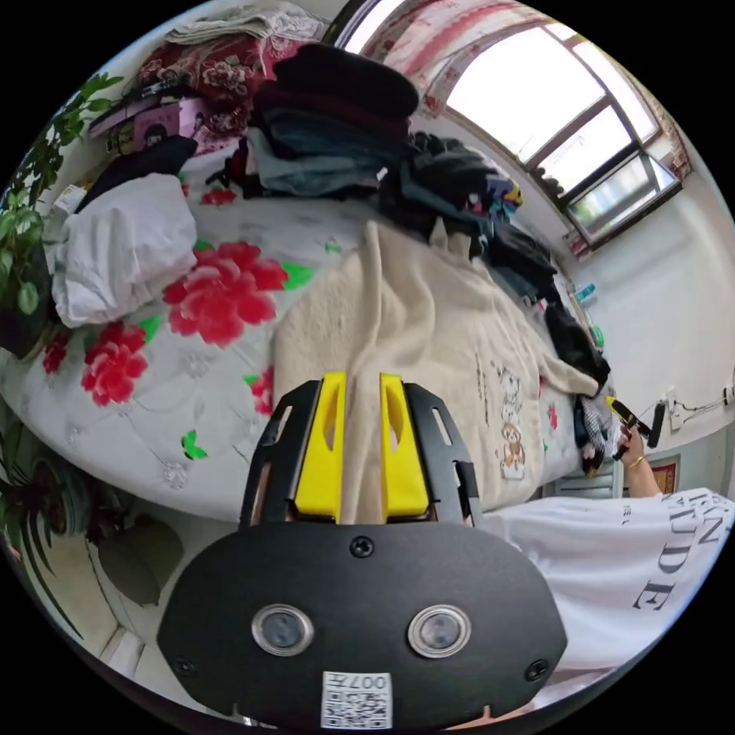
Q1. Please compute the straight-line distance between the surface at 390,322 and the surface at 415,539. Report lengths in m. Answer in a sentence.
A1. The surface at 415,539 lies at a distance from the surface at 390,322 of about 0.343 m.

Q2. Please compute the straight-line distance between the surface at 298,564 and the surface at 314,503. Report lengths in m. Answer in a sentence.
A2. The surface at 314,503 lies at a distance from the surface at 298,564 of about 0.021 m.

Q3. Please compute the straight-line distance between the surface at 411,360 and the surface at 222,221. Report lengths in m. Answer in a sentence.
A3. The surface at 222,221 lies at a distance from the surface at 411,360 of about 0.444 m.

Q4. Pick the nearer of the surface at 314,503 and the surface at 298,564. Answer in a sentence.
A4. In the comparison between the surface at 314,503 and the surface at 298,564, the closer to the camera is the surface at 298,564.

